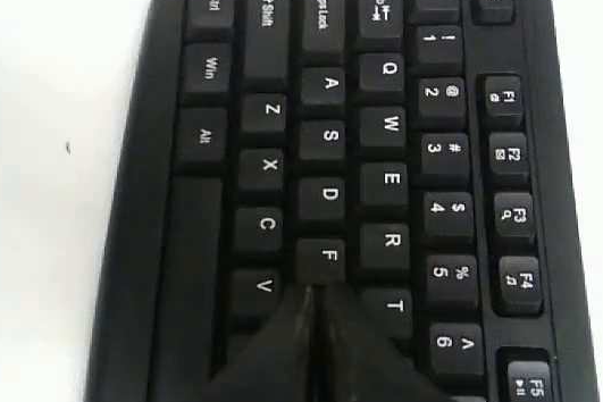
vertical distance from gripper axis to the keyboard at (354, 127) (tool frame)? (Unit: cm)

3.2 centimeters up

Estimate how far the keyboard sits to the left or right of the gripper tips. (Unit: cm)

1.3 centimeters to the right

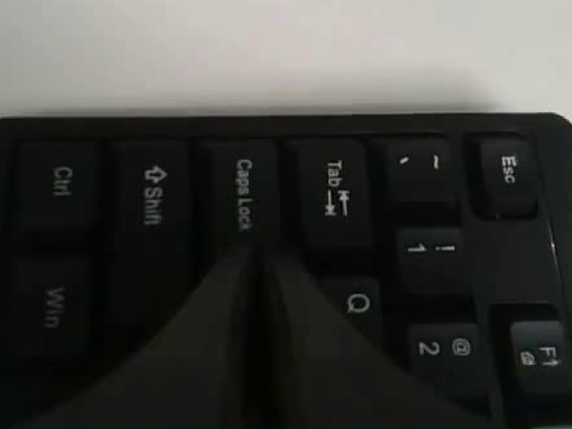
vertical distance from gripper axis to the keyboard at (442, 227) (tool frame)? (Unit: cm)

1.1 centimeters up

Estimate how far the keyboard sits to the left or right of the gripper tips. (Unit: cm)

3.9 centimeters to the right

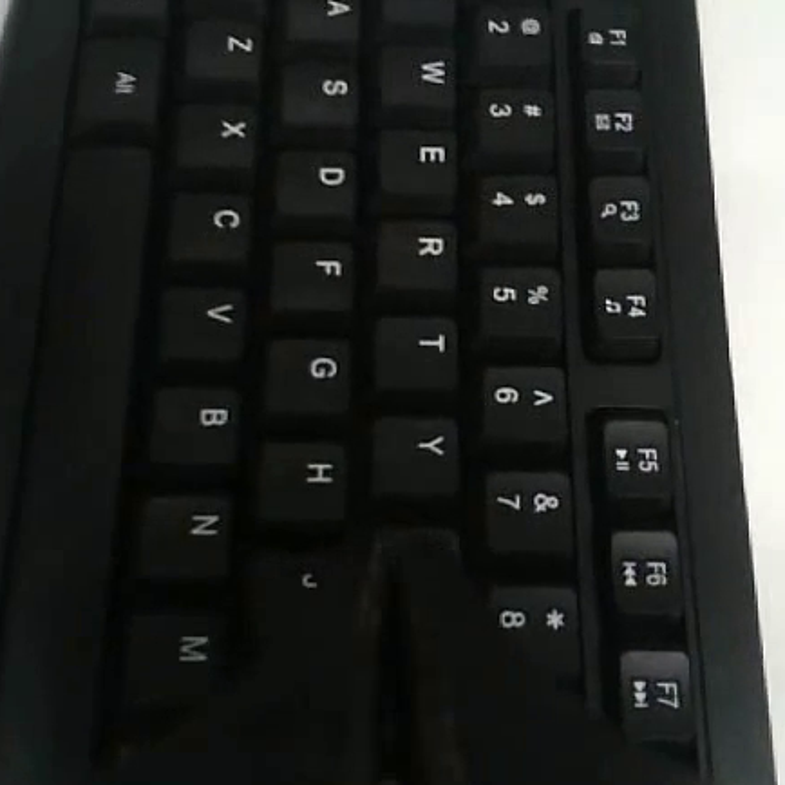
vertical distance from gripper axis to the keyboard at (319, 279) (tool frame)? (Unit: cm)

3.7 centimeters up

Estimate how far the keyboard sits to the left or right of the gripper tips. (Unit: cm)

1.2 centimeters to the left

